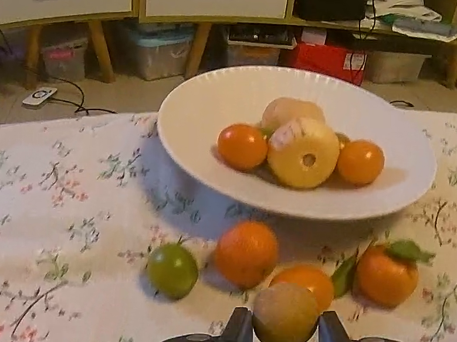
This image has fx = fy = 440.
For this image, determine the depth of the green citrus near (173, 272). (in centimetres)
23
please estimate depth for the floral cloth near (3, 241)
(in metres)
0.24
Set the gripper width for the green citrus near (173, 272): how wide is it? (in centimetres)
3
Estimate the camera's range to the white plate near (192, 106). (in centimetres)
33
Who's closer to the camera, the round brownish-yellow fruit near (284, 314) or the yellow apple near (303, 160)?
round brownish-yellow fruit
